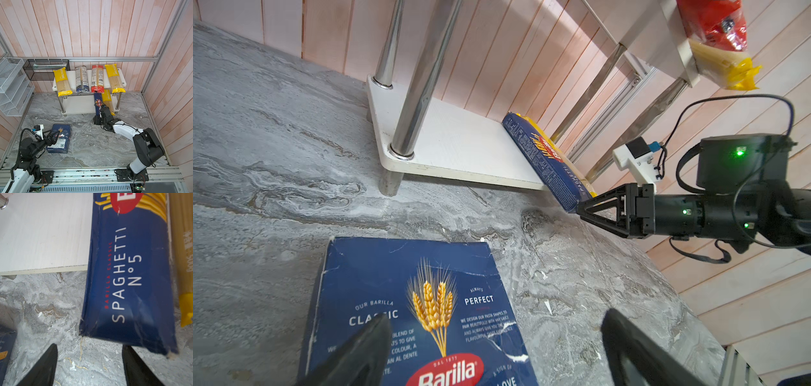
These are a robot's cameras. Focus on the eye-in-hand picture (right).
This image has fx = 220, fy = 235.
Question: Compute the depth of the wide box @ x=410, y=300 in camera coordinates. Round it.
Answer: 6 inches.

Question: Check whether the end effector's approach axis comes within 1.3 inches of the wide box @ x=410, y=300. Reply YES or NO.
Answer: NO.

